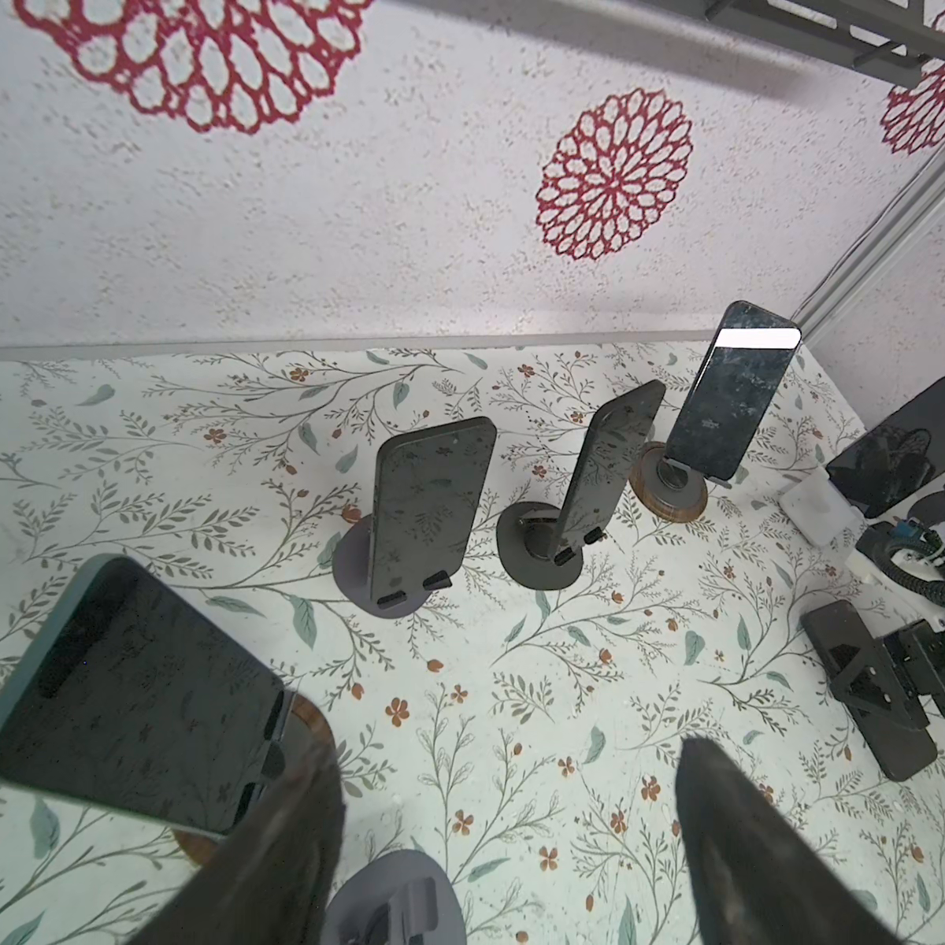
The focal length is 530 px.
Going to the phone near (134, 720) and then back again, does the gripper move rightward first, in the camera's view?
No
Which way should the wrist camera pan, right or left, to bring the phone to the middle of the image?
Left
